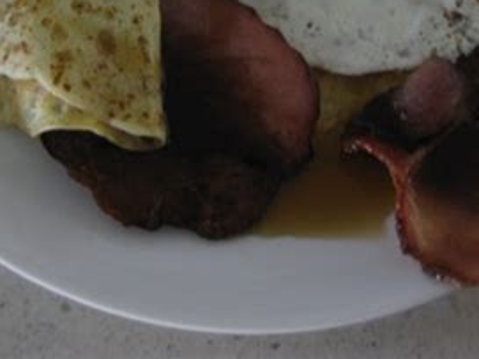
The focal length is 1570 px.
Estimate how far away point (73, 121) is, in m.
0.436
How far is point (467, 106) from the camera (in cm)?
44.5
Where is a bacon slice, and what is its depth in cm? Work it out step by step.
Location: (207, 122)
Opposite edges: (133, 225), (271, 30)
Size in the image = √((271 − 133)² + (225 − 30)²) = 239 px
Actual size ≈ 6.8 cm
Distance from the camera = focal length × actual size ÷ size in the image = 1570 × 6.8 ÷ 239 = 44.7 cm
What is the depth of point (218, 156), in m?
0.442
